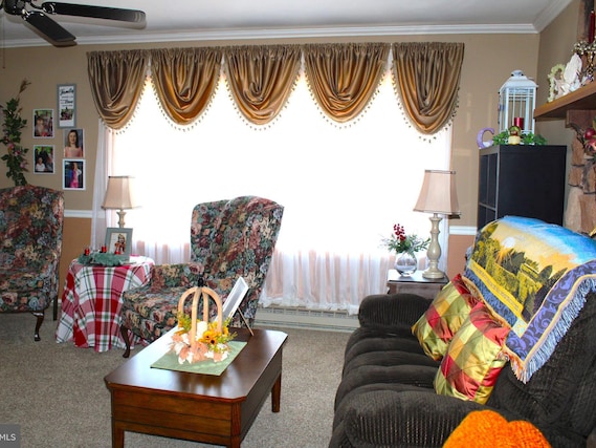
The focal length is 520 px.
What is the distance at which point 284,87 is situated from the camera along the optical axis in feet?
14.0

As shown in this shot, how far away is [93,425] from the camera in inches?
104

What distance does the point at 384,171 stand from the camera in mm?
4257

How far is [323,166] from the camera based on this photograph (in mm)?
4344

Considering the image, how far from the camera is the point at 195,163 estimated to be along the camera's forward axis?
14.9ft

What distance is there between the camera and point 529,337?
161 cm

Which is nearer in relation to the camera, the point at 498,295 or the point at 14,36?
the point at 498,295

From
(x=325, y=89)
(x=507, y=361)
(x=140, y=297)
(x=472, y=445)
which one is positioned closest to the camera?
(x=472, y=445)

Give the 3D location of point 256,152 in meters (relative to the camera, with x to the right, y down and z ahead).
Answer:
(-0.36, -0.61, 4.44)

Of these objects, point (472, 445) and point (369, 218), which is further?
point (369, 218)

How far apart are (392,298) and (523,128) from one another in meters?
1.53

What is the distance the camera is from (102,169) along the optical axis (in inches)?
185

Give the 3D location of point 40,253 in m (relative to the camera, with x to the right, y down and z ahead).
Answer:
(-2.10, 0.24, 4.20)

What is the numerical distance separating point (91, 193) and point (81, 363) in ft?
6.24

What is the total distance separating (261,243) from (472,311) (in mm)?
1633

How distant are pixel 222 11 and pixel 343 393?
302 centimetres

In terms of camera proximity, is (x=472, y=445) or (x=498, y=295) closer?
(x=472, y=445)

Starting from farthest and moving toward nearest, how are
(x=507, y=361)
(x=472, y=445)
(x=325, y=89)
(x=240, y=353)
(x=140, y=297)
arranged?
(x=325, y=89), (x=140, y=297), (x=240, y=353), (x=507, y=361), (x=472, y=445)

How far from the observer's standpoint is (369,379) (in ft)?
6.75

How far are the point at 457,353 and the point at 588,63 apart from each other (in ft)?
5.38

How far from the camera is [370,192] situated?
4289 millimetres

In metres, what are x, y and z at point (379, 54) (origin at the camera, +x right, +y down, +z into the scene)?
(0.64, -1.34, 4.15)

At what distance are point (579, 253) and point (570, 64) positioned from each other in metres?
1.42
